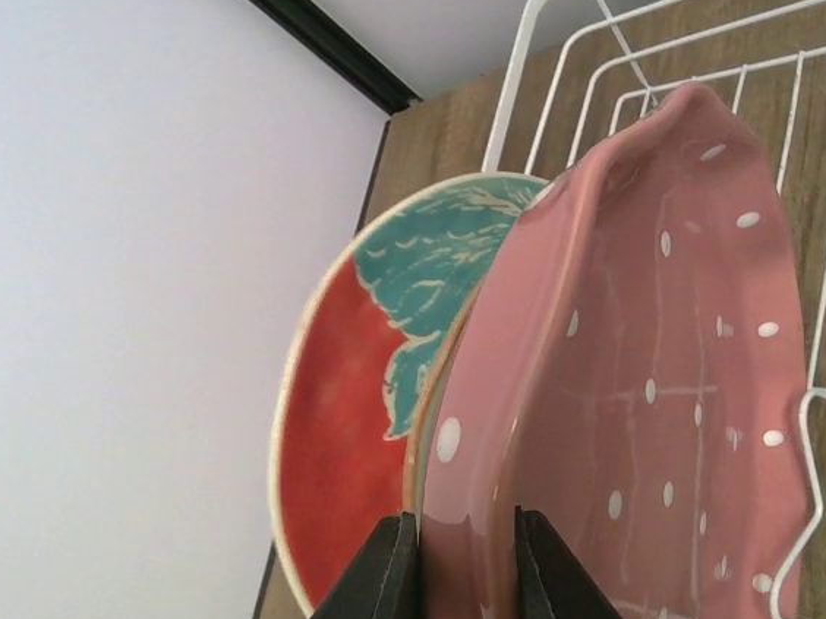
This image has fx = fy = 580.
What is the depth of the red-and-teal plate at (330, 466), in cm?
19.9
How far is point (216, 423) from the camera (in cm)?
51.8
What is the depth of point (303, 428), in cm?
18.5
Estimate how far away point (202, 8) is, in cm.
52.6
